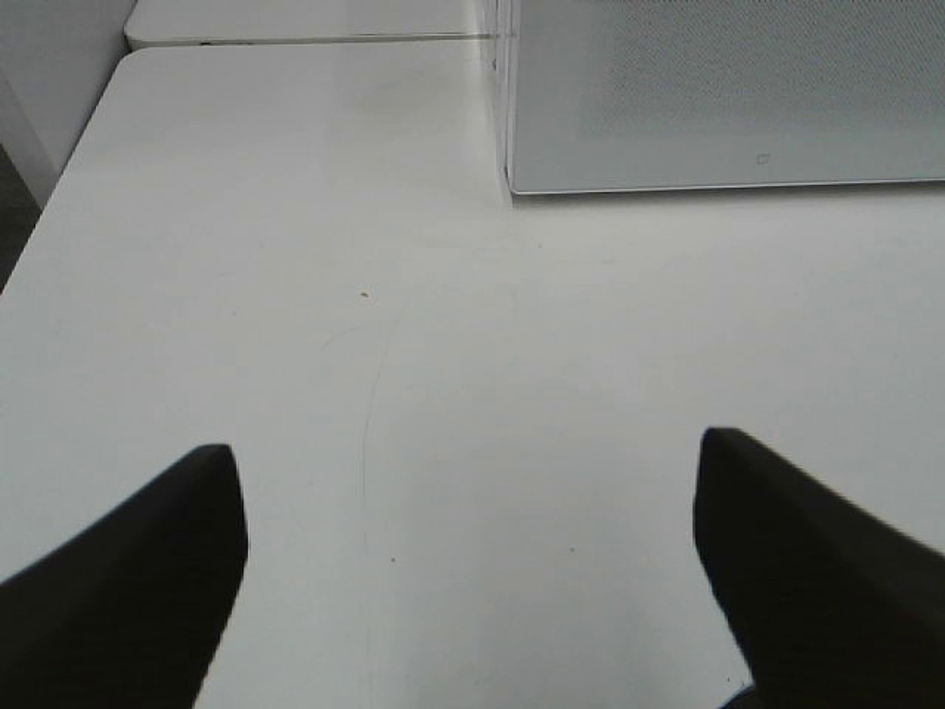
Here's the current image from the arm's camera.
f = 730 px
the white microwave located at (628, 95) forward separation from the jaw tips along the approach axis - 15.2 inches
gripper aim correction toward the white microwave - 4.2 inches to the right, 1.7 inches up
